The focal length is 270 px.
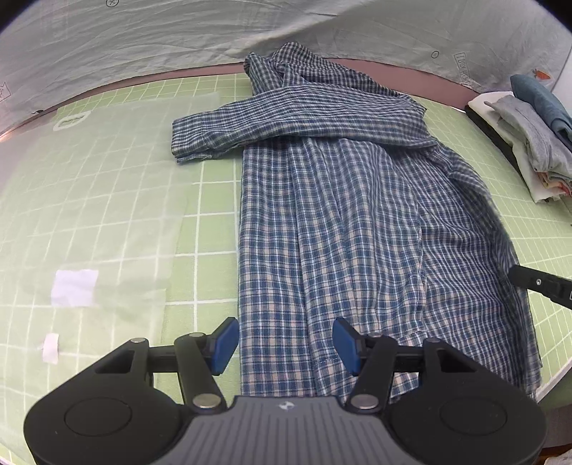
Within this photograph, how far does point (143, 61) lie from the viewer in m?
0.399

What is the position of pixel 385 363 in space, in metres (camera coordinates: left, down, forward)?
(-0.033, 0.034, 0.079)

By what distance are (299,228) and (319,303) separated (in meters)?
0.075

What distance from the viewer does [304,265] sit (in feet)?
0.729

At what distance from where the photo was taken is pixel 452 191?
317 millimetres

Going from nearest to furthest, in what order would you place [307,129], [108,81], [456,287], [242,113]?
[456,287]
[307,129]
[242,113]
[108,81]

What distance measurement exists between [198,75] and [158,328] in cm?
52.3

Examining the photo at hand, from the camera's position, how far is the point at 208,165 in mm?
296

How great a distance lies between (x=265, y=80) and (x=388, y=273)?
1.143ft

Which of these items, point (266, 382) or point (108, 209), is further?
point (108, 209)

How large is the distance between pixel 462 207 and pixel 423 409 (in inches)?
13.60

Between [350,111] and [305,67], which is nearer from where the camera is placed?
[350,111]

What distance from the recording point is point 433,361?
0.076m

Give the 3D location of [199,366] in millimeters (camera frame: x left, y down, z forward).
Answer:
(27, 33, 77)

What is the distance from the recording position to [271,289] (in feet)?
0.674

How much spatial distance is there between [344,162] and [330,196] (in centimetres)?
5.5

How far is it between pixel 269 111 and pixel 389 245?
222 millimetres

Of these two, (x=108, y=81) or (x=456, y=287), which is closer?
(x=456, y=287)

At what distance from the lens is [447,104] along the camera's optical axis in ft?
1.826

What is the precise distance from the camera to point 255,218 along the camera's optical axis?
0.791 feet

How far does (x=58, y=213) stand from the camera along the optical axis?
242mm

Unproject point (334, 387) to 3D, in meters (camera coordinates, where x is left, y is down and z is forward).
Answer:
(-0.034, 0.087, 0.169)

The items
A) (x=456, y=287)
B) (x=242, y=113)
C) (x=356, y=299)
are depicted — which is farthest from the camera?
(x=242, y=113)
